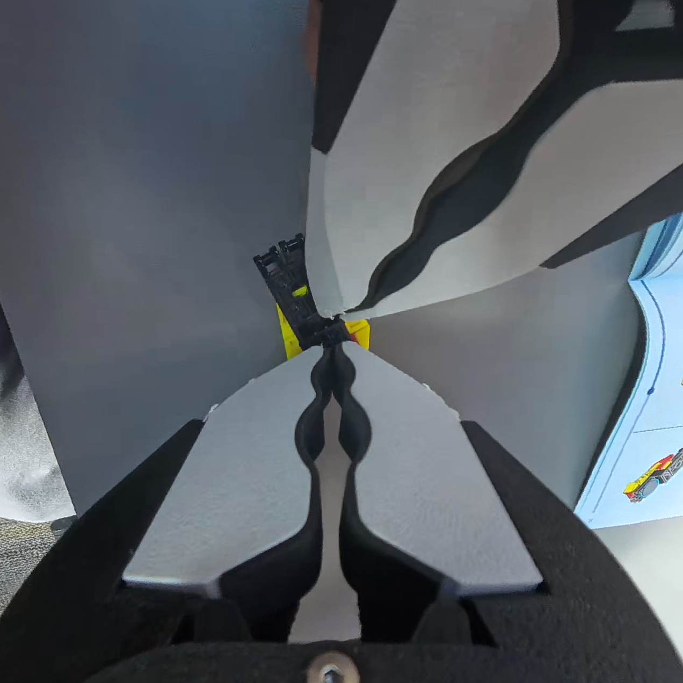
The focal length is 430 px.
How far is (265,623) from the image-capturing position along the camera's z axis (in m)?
0.181

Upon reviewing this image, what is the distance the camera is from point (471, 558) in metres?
0.065

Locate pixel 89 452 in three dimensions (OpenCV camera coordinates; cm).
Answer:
(-9.3, 4.2, 15.4)

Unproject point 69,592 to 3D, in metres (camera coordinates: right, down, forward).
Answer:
(-0.039, 0.036, 0.057)

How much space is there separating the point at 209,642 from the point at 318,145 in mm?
81

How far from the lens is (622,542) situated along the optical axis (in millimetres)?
226

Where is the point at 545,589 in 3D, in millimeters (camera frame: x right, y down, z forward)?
(30, 37, 61)

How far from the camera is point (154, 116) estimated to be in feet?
0.424

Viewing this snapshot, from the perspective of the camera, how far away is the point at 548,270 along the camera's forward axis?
0.169 metres

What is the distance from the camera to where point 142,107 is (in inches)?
5.04

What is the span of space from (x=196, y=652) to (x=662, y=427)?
0.693ft

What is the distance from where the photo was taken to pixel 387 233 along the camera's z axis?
0.096m

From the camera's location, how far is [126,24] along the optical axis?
0.122 m

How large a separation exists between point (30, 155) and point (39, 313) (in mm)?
46

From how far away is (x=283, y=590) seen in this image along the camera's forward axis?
67mm
